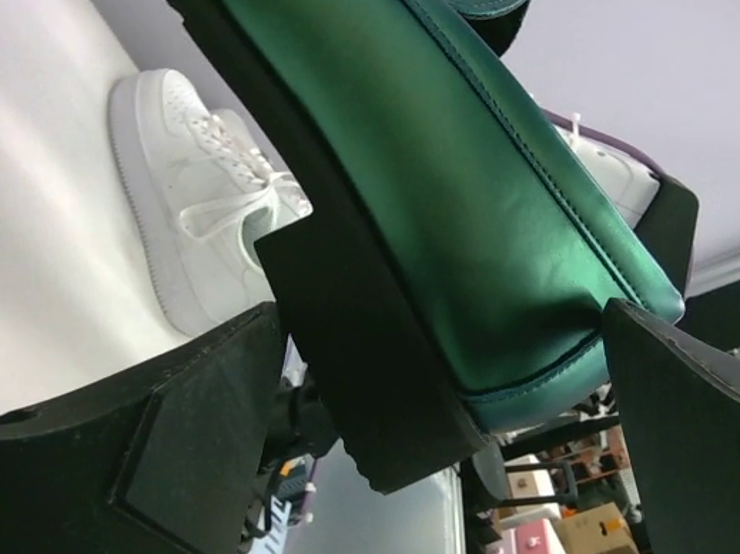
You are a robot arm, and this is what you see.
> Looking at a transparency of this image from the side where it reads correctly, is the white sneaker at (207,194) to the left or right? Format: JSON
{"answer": "left"}
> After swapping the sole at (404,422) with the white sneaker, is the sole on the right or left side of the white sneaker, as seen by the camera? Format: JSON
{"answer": "left"}
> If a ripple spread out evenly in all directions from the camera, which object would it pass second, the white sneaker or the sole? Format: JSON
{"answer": "the white sneaker"}
